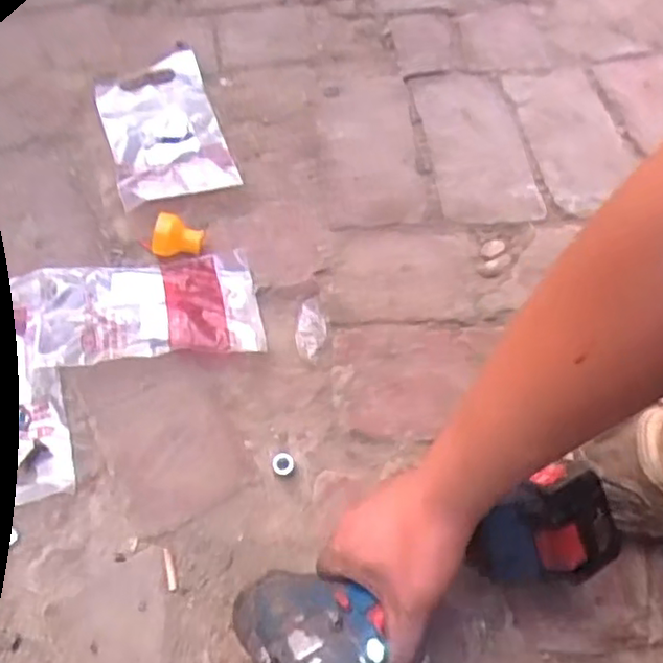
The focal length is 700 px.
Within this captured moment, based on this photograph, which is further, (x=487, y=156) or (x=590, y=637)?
(x=487, y=156)

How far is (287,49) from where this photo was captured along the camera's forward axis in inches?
33.92

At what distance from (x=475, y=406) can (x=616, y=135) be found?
0.564 m

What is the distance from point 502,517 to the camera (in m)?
0.476

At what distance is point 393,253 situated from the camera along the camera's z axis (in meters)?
0.706

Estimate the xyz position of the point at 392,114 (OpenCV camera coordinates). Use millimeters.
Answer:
(72, -255, 825)

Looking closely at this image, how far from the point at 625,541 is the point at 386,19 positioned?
0.675 meters

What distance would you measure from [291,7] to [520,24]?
11.97 inches

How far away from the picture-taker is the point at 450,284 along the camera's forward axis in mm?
701

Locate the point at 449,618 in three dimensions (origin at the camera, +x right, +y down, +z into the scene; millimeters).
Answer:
(90, 220, 539)

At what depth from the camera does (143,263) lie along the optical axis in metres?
0.689

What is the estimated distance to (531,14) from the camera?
94.2cm

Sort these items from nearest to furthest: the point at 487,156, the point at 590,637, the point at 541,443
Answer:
the point at 541,443
the point at 590,637
the point at 487,156

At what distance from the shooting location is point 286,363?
647 millimetres

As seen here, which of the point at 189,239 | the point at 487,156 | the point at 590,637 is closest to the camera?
the point at 590,637

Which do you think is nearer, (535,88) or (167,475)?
(167,475)

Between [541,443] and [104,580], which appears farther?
[104,580]

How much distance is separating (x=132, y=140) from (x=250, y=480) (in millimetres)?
406

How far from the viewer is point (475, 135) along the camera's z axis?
32.00 inches

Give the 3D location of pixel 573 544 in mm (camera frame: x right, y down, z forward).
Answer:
(157, 138, 455)

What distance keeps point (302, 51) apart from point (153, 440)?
0.530 metres

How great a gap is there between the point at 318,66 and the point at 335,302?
1.116ft

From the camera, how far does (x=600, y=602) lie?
1.781 ft
